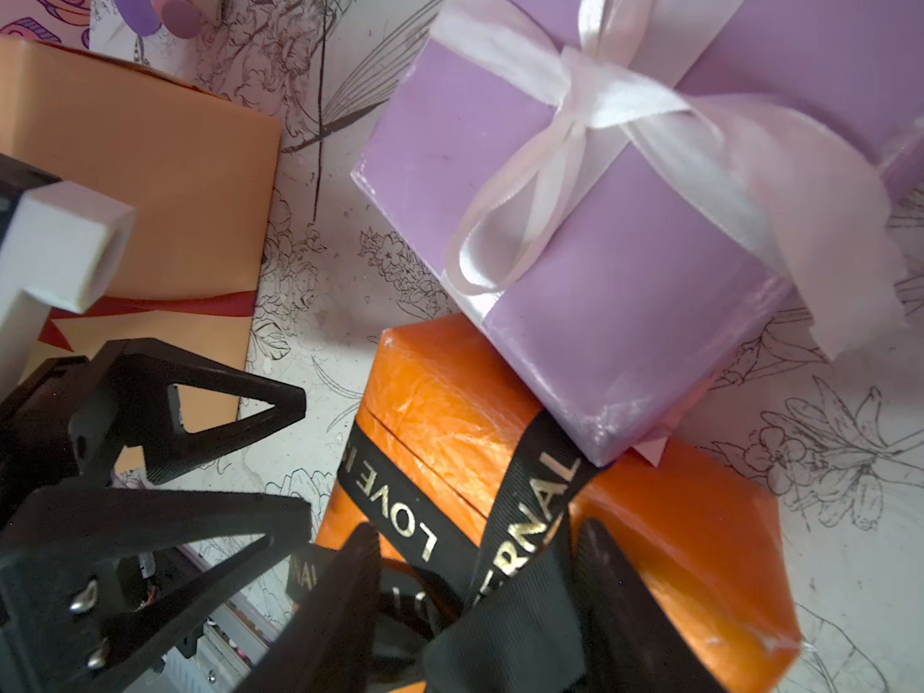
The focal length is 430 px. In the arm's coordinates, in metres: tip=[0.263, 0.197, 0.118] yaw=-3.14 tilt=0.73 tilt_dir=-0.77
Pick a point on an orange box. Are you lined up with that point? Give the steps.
Orange box: pixel (689, 524)
Spot straight below the gripper: (534, 500)
Gap right in the picture ≈ 0.038 m
Gap up in the picture ≈ -0.002 m
Picture right, in the arm's axes = (cos(yaw), sin(yaw)) = (cos(-3.14), sin(-3.14)) = (-1.000, -0.002)
Picture up, in the arm's axes = (-sin(yaw), cos(yaw)) = (0.002, -1.000)
Move = gap right × picture right + gap up × picture up = 0.038 × (-1.000, -0.002) + (-0.002) × (0.002, -1.000) = (-0.038, 0.002) m
Goal = tip + move = (0.263, 0.197) + (-0.038, 0.002) = (0.225, 0.199) m
Length of the move = √((-0.038)² + 0.002²) = 0.038 m
Lined up (within 0.02 m)? 0.038 ≥ 0.02, so no
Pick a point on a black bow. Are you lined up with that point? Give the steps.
Black bow: pixel (503, 638)
Spot straight below the gripper: (534, 500)
Gap right in the picture ≈ -0.001 m
Gap up in the picture ≈ -0.028 m
Picture right, in the arm's axes = (cos(yaw), sin(yaw)) = (cos(-3.14), sin(-3.14)) = (-1.000, -0.002)
Picture up, in the arm's axes = (-sin(yaw), cos(yaw)) = (0.002, -1.000)
Move = gap right × picture right + gap up × picture up = -0.001 × (-1.000, -0.002) + (-0.028) × (0.002, -1.000) = (0.001, 0.028) m
Goal = tip + move = (0.263, 0.197) + (0.001, 0.028) = (0.264, 0.225) m
Length of the move = √(0.001² + 0.028²) = 0.028 m
Lined up (within 0.02 m)? 0.028 ≥ 0.02, so no
